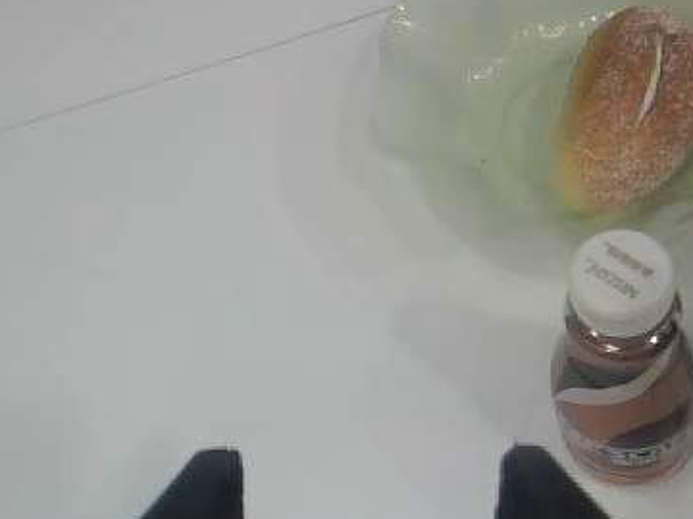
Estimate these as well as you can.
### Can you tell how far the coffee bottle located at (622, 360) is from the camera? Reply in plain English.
The depth at the coffee bottle located at (622, 360) is 31.2 centimetres.

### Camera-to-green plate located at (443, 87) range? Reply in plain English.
The camera sees the green plate located at (443, 87) at a depth of 52.4 centimetres.

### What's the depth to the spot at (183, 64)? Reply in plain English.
The estimated depth of the spot at (183, 64) from the camera is 62.0 centimetres.

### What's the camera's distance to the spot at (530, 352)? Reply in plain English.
The photo places the spot at (530, 352) at a depth of 46.4 centimetres.

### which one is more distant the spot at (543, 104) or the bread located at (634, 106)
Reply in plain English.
Comparing how far the spot at (543, 104) and the bread located at (634, 106) are from the camera, the farther is the spot at (543, 104).

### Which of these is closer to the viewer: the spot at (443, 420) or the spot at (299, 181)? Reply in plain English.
Between the spot at (443, 420) and the spot at (299, 181), the lens is nearest to the spot at (443, 420).

